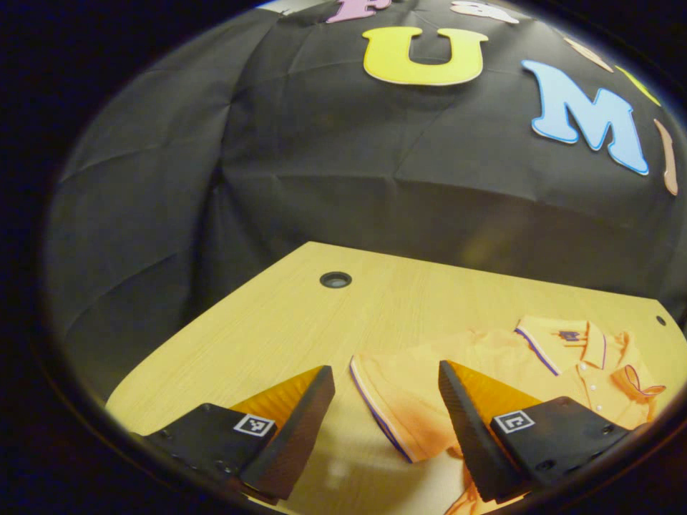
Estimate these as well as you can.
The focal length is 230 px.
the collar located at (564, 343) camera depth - 18.7 cm
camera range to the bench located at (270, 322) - 29.8 cm
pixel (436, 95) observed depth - 34.0 cm
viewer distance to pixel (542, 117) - 25.0 cm
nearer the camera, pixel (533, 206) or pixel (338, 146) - pixel (533, 206)
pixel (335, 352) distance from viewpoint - 24.8 cm
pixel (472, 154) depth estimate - 36.6 cm
